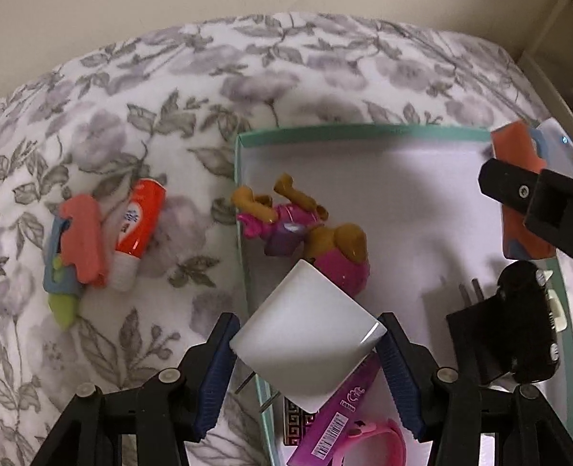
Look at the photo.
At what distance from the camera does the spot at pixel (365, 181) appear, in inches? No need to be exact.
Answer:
8 inches or so.
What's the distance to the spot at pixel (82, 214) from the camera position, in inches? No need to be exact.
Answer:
The depth is 7 inches.
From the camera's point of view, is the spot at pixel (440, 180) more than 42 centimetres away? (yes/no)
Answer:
no
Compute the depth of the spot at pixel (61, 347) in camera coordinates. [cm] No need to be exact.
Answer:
It's about 16 centimetres away.
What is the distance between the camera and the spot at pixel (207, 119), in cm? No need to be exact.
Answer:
Estimated at 22 centimetres.
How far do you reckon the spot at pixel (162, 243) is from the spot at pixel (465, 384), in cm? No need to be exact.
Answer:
About 19 centimetres.
